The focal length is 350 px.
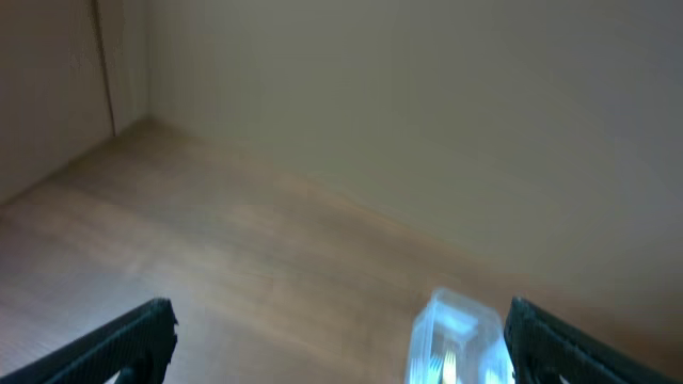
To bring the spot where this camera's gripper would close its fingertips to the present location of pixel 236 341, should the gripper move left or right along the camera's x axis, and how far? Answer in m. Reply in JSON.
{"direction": "left", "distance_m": 0.165}

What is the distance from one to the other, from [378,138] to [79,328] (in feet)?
1.942

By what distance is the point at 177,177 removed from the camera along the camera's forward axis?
735 millimetres

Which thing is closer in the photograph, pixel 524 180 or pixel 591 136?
pixel 591 136

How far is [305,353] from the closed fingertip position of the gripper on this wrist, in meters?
0.520

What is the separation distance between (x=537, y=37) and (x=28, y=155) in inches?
33.88

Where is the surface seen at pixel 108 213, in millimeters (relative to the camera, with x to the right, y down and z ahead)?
(-427, 37, 627)

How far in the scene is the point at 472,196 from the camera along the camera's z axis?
29.39 inches

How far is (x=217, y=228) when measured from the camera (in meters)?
0.676

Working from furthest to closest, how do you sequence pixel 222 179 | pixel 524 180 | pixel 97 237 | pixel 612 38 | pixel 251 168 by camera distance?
pixel 251 168 > pixel 222 179 > pixel 524 180 > pixel 97 237 > pixel 612 38

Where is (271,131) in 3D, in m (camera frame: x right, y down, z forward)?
(-0.161, -0.140, 0.787)

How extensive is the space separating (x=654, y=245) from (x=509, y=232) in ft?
0.893

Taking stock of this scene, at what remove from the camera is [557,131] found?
611mm

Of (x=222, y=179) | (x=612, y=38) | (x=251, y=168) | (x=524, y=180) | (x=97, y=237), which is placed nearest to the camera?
(x=612, y=38)

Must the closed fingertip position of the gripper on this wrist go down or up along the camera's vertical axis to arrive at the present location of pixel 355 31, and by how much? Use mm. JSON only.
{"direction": "up", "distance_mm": 315}

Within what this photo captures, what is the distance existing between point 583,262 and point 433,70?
56.1 centimetres

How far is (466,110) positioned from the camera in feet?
2.077

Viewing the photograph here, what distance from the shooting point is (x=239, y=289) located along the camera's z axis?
0.603m

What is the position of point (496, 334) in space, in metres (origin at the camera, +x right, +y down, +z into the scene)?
(0.275, 0.251, 0.613)

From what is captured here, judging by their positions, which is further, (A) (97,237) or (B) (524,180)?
(B) (524,180)

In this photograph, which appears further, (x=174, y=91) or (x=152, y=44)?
(x=174, y=91)

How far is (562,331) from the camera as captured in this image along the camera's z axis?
7.3cm

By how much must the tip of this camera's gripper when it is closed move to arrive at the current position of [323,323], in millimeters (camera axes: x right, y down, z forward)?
(-31, 195, 511)

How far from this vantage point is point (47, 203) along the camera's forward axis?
60.6cm

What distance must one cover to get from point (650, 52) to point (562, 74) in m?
0.109

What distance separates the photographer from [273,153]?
824 mm

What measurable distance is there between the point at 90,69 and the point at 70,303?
0.414m
